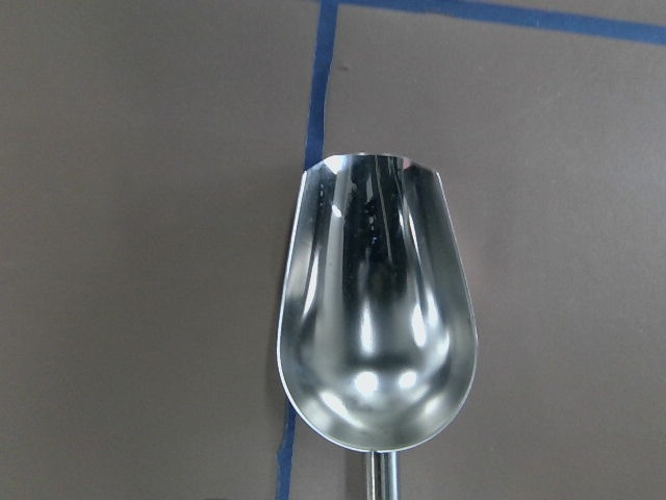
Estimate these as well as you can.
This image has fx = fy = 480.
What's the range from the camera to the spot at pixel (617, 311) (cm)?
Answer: 28.5 cm
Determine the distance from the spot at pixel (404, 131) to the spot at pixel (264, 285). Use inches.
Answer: 4.6 in
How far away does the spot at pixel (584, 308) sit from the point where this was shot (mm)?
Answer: 283 mm
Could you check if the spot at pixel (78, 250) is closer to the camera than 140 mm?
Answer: no
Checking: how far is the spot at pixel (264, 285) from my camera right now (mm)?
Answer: 273 mm
